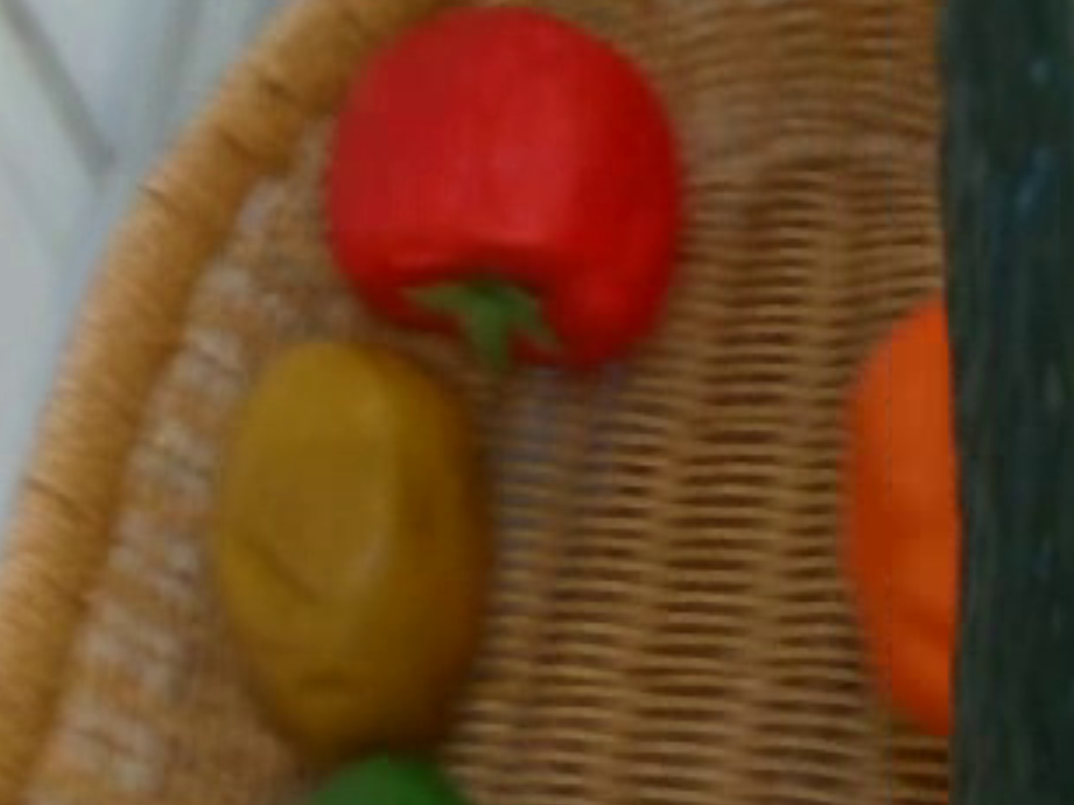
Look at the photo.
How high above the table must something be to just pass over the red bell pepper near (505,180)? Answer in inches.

3.1in.

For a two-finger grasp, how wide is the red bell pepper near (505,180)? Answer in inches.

3.0in.

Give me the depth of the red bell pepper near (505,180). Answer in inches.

17.0in.

